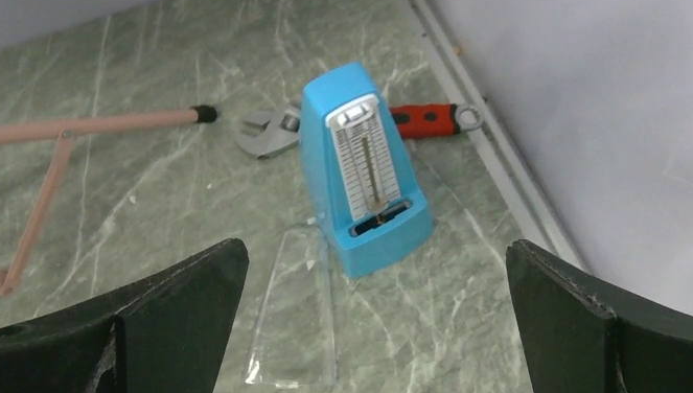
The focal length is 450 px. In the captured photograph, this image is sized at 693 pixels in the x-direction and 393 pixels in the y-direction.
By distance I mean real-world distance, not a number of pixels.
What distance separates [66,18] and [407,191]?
478 mm

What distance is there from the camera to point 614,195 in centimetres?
34.5

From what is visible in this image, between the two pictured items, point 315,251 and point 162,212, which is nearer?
point 315,251

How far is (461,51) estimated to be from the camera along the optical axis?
1.752 feet

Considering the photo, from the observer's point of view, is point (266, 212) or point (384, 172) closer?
point (384, 172)

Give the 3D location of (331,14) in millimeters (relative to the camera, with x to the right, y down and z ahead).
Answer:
(-17, -218, 542)

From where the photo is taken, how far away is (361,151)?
29.0 cm

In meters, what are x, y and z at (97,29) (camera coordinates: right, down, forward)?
(-0.296, -0.200, 0.569)

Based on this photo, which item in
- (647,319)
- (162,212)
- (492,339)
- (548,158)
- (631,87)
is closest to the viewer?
(647,319)

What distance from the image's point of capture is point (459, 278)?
40.6 cm

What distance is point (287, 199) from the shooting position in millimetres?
456

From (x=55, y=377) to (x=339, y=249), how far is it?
0.306m

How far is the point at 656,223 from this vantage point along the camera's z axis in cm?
30.7

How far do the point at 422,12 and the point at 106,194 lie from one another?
405 millimetres

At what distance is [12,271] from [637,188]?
495mm

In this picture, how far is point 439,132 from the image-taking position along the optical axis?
1.485ft

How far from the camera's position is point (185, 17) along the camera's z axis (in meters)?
0.562

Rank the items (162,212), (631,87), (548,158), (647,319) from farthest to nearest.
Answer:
(162,212)
(548,158)
(631,87)
(647,319)

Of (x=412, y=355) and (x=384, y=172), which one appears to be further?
(x=412, y=355)

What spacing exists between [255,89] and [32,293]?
11.34 inches

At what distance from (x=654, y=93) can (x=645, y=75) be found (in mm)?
13

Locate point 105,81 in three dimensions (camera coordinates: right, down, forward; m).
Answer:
(-0.271, -0.131, 0.537)

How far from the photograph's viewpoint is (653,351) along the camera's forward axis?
0.062 m
